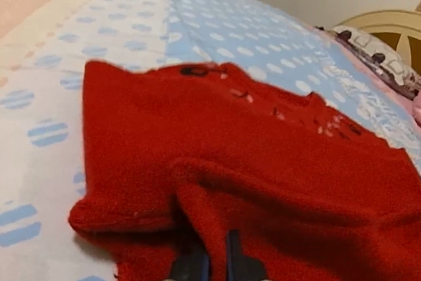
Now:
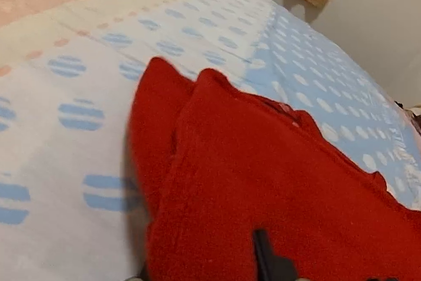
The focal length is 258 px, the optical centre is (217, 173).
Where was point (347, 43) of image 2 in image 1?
out of view
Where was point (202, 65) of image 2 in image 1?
[127, 55]
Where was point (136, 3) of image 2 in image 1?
[49, 23]
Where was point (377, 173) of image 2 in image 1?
[313, 93]
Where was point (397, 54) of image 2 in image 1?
out of view
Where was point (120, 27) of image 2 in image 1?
[45, 49]
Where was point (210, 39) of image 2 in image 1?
[124, 30]
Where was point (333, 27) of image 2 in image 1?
out of view
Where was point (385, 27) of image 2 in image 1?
out of view
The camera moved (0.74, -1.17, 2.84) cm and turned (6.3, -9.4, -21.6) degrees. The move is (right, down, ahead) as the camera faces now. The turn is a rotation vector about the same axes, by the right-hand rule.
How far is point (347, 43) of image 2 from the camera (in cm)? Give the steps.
Match in image 1: out of view, so can't triangulate
Depth by eye ≈ 179.0 cm
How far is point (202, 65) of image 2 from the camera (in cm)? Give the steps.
Match in image 1: (127, 55)
Lens distortion: too large to triangulate
Depth by eye ≈ 25.0 cm
